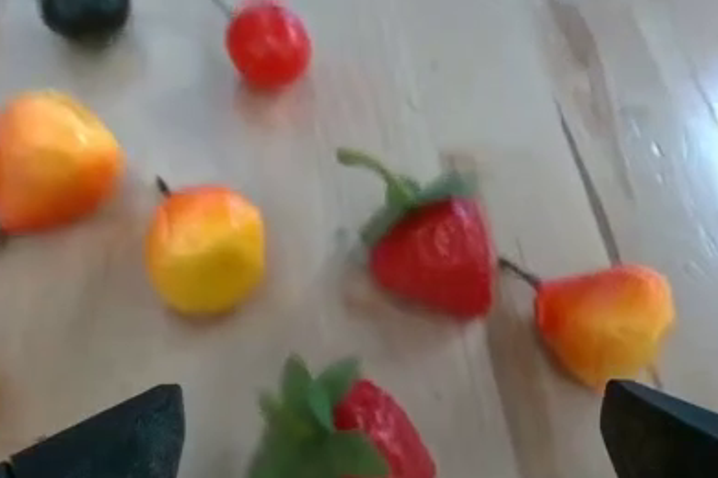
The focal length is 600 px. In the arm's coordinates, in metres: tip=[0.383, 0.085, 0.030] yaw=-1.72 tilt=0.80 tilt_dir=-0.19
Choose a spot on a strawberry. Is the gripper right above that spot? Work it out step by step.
Strawberry: at (341, 464)
Where the gripper would land: (401, 433)
Offset right in the image ≈ -0.012 m
Offset up in the image ≈ -0.007 m
Image right, in the arm's axes = (cos(yaw), sin(yaw)) = (cos(-1.72), sin(-1.72)) = (-0.149, -0.989)
Image up, in the arm's axes = (-sin(yaw), cos(yaw)) = (0.989, -0.149)
Move = offset right × image right + offset up × image up = -0.012 × (-0.149, -0.989) + (-0.007) × (0.989, -0.149) = (-0.005, 0.013) m
Goal = tip + move = (0.383, 0.085) + (-0.005, 0.013) = (0.378, 0.098) m
Length of the move = √((-0.005)² + 0.013²) = 0.014 m
Lined up (within 0.02 m)? 0.014 < 0.02, so yes
